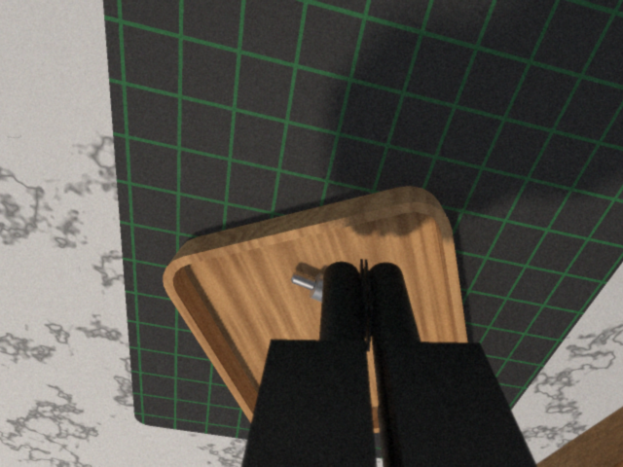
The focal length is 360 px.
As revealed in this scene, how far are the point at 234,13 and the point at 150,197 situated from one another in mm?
81

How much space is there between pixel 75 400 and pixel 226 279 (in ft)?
0.470

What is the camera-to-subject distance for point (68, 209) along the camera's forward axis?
16.5cm

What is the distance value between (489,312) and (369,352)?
0.213 feet

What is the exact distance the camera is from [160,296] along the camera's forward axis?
18.6 cm

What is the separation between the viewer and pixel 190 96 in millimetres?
137

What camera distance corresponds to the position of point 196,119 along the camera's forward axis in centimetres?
14.1

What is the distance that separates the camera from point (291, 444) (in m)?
0.065

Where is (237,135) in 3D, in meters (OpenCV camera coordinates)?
(-0.028, -0.038, 0.143)

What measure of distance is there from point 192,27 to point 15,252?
135 millimetres

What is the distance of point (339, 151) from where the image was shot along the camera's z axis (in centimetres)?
14.2

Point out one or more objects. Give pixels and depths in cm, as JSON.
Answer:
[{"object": "tray", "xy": [278, 308], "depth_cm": 18.1}]

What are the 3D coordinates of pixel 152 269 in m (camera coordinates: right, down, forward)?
(-0.075, 0.017, 0.178)

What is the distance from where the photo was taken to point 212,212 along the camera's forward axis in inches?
6.32

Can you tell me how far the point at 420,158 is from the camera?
14.1cm
